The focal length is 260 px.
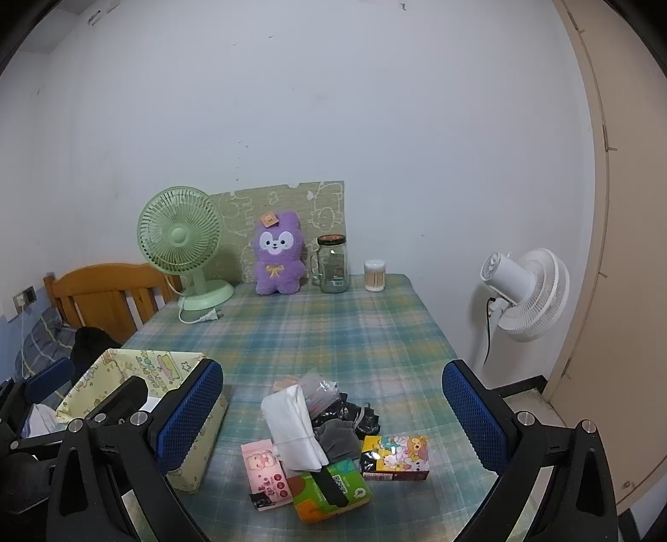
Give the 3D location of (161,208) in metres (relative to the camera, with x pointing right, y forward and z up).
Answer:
(-0.395, 0.500, 0.150)

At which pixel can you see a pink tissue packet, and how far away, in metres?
(264, 468), 0.224 metres

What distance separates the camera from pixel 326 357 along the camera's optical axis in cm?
43.3

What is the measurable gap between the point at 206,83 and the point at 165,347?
74.5 cm

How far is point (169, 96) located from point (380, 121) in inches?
26.33

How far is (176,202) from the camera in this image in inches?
20.24

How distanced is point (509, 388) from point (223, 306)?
1333 millimetres

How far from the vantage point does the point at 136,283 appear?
2.458ft

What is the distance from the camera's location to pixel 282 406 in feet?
0.754

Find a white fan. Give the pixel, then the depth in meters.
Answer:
[526,291], 0.592 meters

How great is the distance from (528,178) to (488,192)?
0.645 feet

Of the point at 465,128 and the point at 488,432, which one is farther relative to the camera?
the point at 465,128

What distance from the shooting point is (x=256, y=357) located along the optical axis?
17.30 inches

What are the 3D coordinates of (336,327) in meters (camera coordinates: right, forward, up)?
(0.006, 0.523, -0.114)

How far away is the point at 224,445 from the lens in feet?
0.849

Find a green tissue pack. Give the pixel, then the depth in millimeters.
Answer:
(330, 492), 184 millimeters

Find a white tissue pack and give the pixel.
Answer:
(291, 424)

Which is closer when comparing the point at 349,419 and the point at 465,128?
the point at 349,419

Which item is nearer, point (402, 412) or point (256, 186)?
point (402, 412)

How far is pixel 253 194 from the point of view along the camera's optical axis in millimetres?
711

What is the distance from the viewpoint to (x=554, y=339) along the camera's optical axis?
2.954 feet

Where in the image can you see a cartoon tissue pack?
[397,455]
